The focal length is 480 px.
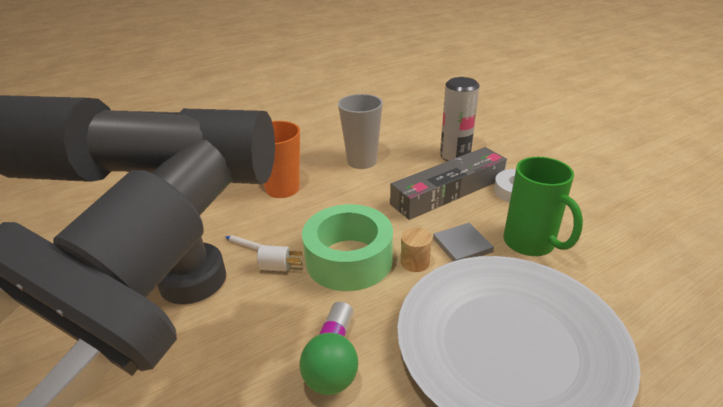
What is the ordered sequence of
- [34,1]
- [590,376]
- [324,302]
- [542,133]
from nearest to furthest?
[590,376]
[324,302]
[542,133]
[34,1]

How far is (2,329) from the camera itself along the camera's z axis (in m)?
0.542

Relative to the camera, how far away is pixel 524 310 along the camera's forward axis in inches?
21.27

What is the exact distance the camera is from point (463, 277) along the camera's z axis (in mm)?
572

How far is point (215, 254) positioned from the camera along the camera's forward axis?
1.918 ft

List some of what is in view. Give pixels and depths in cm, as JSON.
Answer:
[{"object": "plug", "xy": [277, 258], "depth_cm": 58.9}, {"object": "plate", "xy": [515, 338], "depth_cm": 50.9}, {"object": "tile", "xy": [462, 242], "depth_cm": 63.0}, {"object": "cylinder", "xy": [415, 249], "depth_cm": 57.9}]

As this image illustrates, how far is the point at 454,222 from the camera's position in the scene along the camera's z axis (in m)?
0.681

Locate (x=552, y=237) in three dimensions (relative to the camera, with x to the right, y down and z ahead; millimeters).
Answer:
(239, 43, 601)

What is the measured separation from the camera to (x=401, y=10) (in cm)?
163.8

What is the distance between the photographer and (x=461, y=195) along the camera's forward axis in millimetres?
726

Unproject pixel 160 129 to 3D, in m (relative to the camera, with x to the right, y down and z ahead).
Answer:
(-0.152, -0.056, 0.364)

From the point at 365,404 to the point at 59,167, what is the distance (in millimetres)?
328

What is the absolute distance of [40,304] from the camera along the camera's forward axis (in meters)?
0.302

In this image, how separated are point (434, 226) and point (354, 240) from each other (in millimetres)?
116

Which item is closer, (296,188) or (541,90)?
(296,188)

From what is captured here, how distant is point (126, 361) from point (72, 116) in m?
0.170

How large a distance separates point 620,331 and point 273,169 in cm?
48.3
